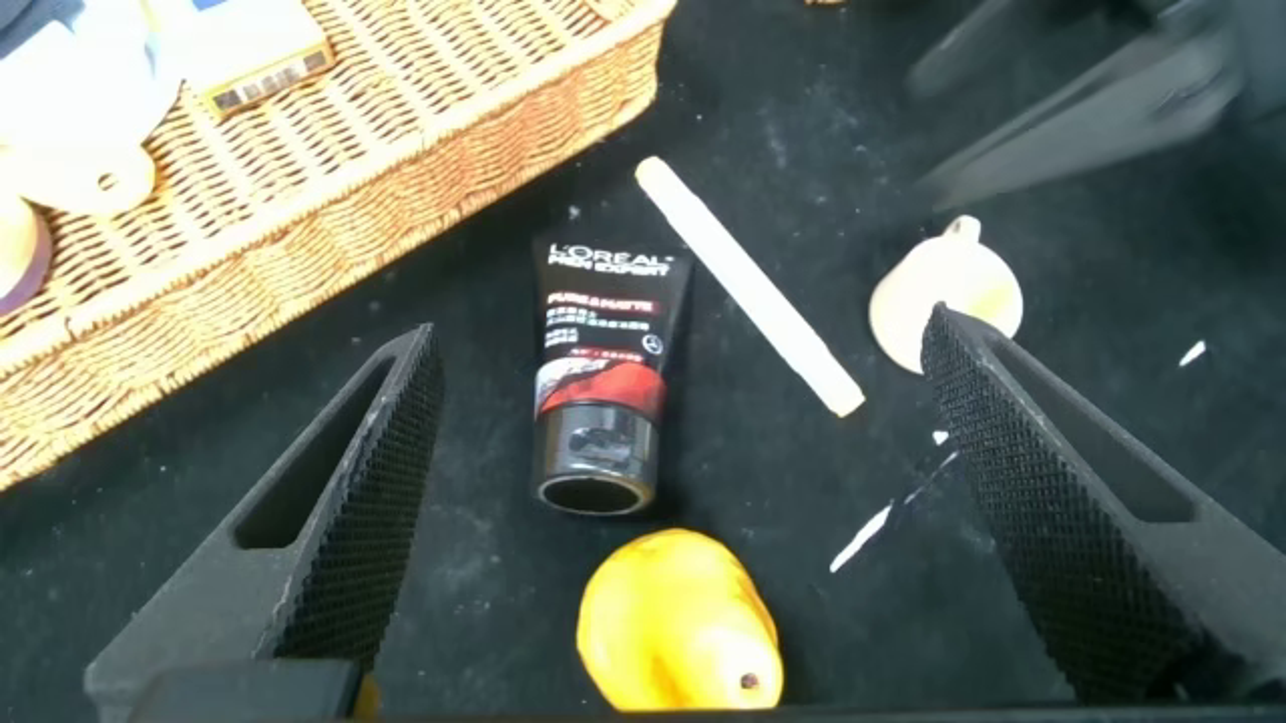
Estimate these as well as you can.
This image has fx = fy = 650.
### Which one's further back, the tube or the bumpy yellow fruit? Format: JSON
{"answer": "tube"}

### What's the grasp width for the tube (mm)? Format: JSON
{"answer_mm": 50}

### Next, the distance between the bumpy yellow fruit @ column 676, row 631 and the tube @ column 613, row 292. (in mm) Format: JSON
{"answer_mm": 143}

